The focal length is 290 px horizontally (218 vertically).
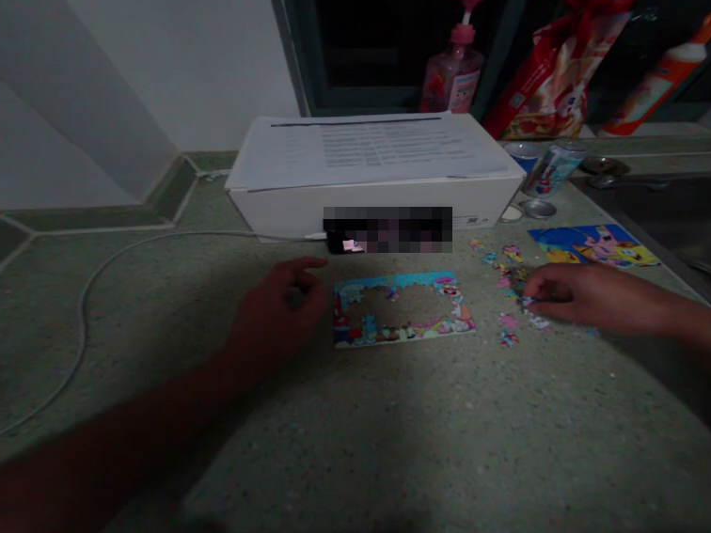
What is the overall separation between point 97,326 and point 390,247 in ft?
1.131

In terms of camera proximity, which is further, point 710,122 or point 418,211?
point 710,122

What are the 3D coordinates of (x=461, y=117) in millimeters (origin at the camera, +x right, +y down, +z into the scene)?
(166, -308, 408)

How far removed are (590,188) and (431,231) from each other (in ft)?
1.188

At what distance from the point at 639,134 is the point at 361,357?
79.7 centimetres

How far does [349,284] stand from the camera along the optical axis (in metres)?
0.369

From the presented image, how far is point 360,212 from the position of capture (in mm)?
366

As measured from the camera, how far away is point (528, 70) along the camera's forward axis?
39.9 centimetres

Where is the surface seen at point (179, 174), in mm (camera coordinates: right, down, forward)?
(-285, -201, 492)

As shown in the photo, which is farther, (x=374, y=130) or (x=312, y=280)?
(x=374, y=130)

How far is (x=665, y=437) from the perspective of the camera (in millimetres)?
247

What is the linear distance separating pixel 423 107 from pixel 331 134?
0.678ft

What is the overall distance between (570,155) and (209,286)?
0.553 metres

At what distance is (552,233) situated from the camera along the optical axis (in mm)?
403

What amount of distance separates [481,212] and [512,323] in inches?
7.78

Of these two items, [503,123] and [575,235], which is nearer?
[575,235]

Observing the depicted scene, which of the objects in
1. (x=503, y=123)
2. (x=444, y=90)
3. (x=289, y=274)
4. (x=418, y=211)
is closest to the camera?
(x=289, y=274)

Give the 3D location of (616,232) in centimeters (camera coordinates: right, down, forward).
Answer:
(40.0, -6.7, 39.6)

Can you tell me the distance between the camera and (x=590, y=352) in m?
0.294

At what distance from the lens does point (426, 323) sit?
0.329 metres

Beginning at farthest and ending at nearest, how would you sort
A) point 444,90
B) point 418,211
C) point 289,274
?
point 444,90
point 418,211
point 289,274

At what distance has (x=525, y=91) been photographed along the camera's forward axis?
0.415 metres

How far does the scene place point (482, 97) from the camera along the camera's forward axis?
0.512 meters
